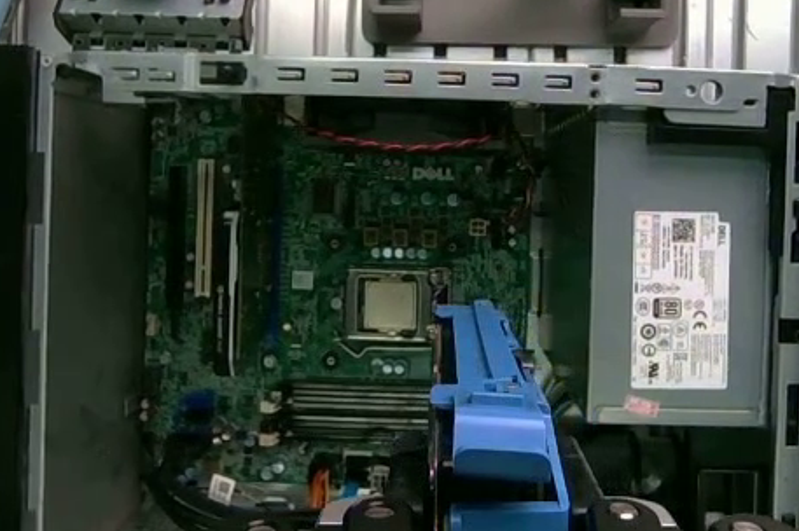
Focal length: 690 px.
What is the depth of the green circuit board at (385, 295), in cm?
43.7
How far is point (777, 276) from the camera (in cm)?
29.7
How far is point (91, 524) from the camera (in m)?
0.366
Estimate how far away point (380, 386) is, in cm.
43.6
